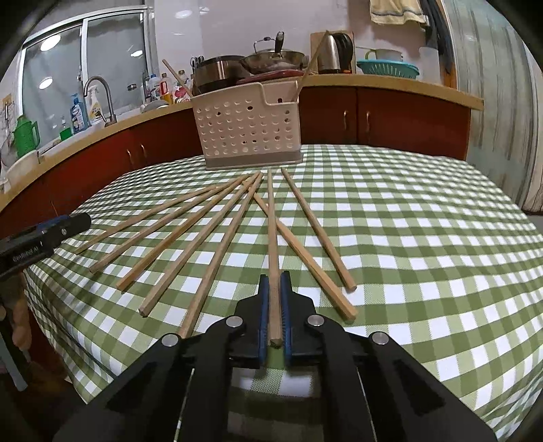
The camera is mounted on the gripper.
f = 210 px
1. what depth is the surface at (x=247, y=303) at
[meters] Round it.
That's 0.09 m.
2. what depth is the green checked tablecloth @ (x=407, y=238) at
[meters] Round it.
That's 0.16 m.
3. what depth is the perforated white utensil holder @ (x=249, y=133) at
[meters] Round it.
That's 0.31 m.
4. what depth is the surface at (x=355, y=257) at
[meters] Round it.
That's 0.15 m.
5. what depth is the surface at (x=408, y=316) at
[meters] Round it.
That's 0.10 m.
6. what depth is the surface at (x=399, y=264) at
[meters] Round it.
That's 0.13 m.
